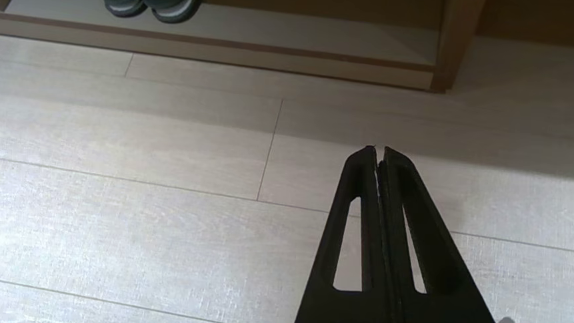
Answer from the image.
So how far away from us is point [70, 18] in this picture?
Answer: 840 mm
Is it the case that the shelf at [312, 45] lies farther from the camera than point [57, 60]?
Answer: no
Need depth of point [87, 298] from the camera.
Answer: 711 mm
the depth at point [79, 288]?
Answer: 719 mm
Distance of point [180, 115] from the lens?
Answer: 817 mm
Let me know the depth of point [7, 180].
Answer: 814 mm
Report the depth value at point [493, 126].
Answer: 720 mm
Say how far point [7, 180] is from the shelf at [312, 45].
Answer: 581 mm
